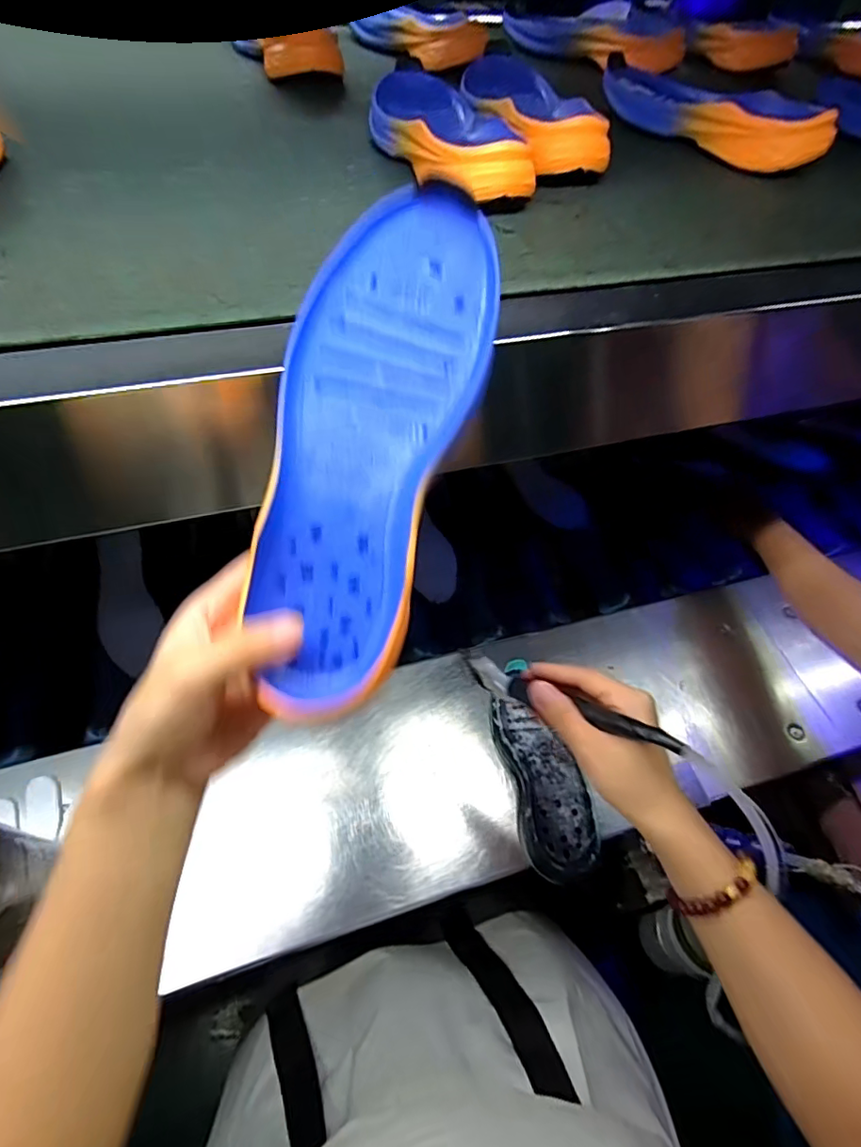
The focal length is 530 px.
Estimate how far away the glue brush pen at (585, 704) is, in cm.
37.0
